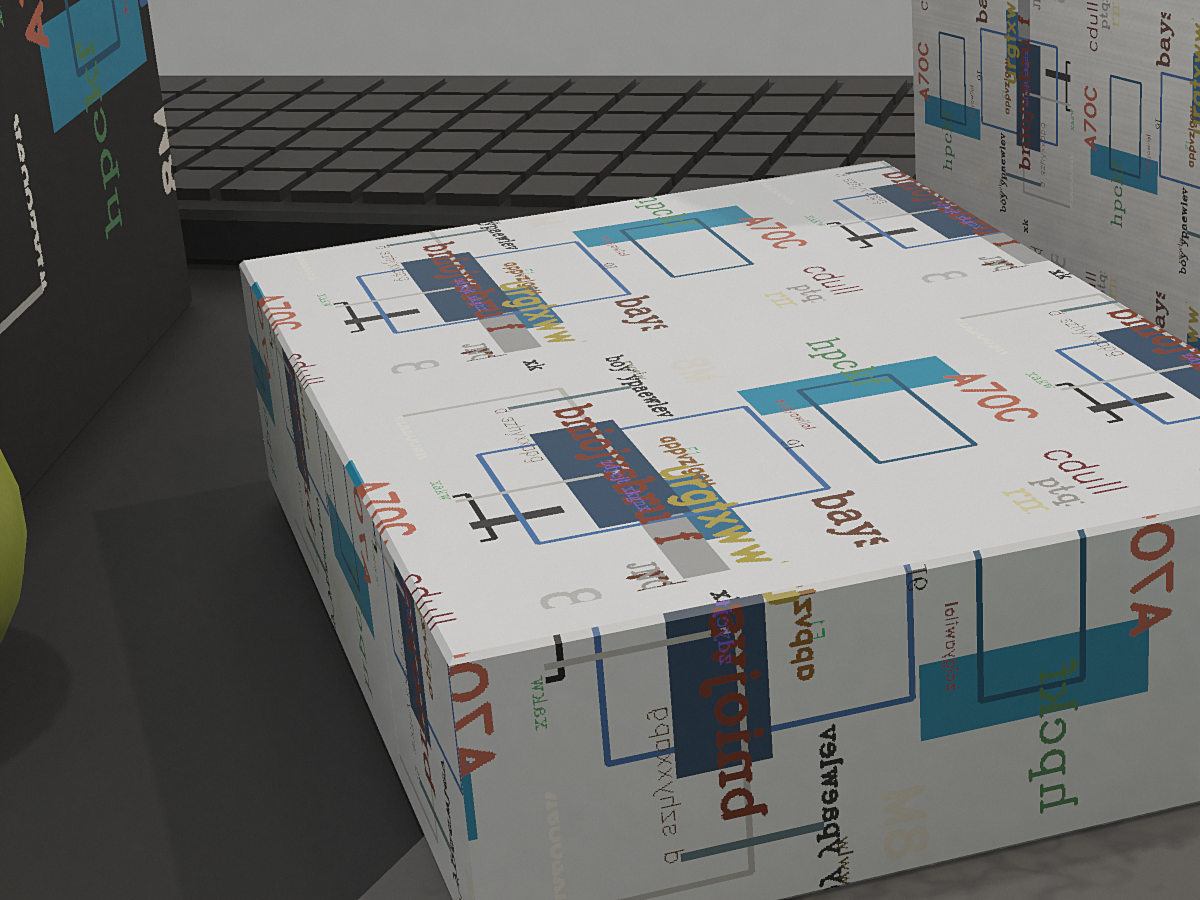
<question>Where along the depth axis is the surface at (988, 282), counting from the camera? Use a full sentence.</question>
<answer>The surface at (988, 282) is at a depth of 37.6 cm.</answer>
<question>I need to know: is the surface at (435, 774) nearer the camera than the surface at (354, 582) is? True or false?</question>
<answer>True</answer>
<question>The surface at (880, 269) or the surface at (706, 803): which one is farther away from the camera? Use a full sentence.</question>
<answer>Of the pair the surface at (880, 269) and the surface at (706, 803), the one farther out is the surface at (880, 269).</answer>
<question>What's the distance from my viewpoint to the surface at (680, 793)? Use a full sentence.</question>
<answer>Measured from the camera, the surface at (680, 793) is 28.4 cm away.</answer>
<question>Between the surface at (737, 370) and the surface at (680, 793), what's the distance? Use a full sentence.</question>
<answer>distance from the surface at (737, 370) to the surface at (680, 793) is roughly 8.4 cm</answer>
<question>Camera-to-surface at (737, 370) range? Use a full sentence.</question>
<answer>The surface at (737, 370) appears at a camera distance of 34.8 cm.</answer>
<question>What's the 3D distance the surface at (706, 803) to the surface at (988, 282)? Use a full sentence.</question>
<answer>The segment joining the surface at (706, 803) and the surface at (988, 282) has a length of 12.5 cm.</answer>
